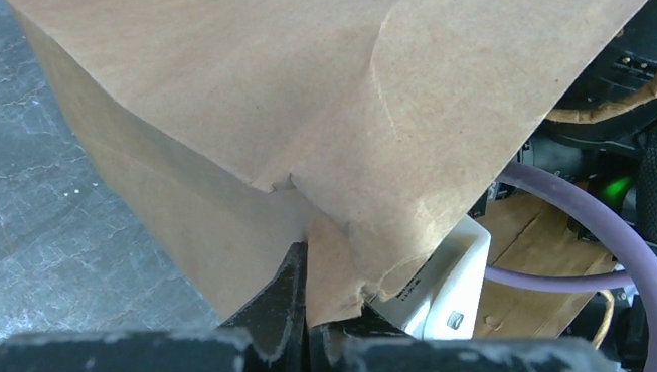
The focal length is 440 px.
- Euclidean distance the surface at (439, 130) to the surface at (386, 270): 0.040 meters
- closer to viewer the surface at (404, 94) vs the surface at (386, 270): the surface at (386, 270)
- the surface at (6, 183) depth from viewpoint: 0.302 meters
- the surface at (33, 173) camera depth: 0.310 meters
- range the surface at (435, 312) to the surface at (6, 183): 0.316 meters
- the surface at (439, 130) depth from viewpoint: 0.113 meters
